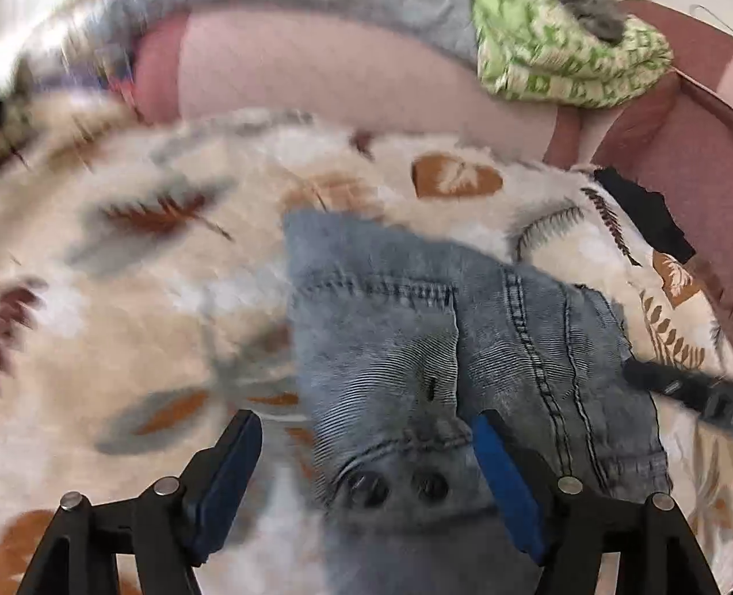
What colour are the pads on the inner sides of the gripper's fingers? Dark blue
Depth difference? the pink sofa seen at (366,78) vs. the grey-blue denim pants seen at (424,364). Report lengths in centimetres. 28.1
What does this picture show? A gripper is held over a piece of denim clothing lying on a leaf-patterned cloth, with cushioned furniture behind.
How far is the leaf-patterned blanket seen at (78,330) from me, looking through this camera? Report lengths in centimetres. 16.2
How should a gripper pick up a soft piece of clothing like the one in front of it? Pinch a fold of the fabric firmly and lift it slowly so it doesn't slip or snag.
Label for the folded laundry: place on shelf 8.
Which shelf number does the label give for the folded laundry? Shelf 8
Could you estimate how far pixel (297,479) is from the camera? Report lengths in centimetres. 14.5
